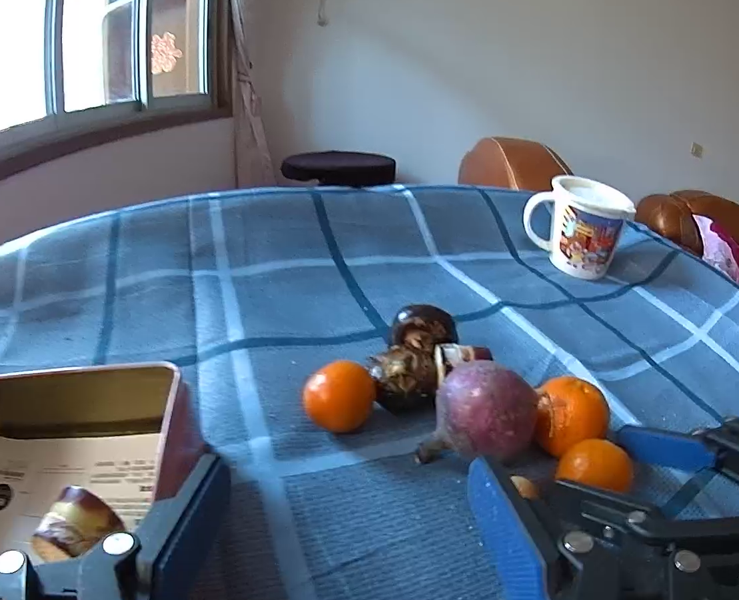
> Could you estimate how far the blue plaid table at (292, 272) is from the camera?
A. 136 cm
B. 54 cm
C. 34 cm
D. 86 cm
C
> Taking depth into account, what's the distance between the point at (264, 294) and the blue plaid table at (292, 272)?
A. 4 cm
B. 8 cm
A
> Looking at this photo, is the point at (248, 51) farther from the camera than the point at (264, 294)?
A. No
B. Yes
B
> Can you tell if the point at (632, 228) is closer to the camera than the point at (388, 58)?
A. No
B. Yes
B
> What distance separates the point at (540, 86) from the camera?
A. 53 cm
B. 105 cm
C. 205 cm
D. 27 cm
C
> How much distance separates the camera from the point at (109, 285)?
A. 30 cm
B. 9 cm
C. 5 cm
D. 17 cm
A
> Based on this photo, what's the distance between the point at (540, 86) and the point at (109, 285)?
A. 881 cm
B. 469 cm
C. 250 cm
D. 133 cm
C
> what's the real distance the point at (388, 58) to the point at (248, 51)
A. 42 cm
B. 80 cm
B
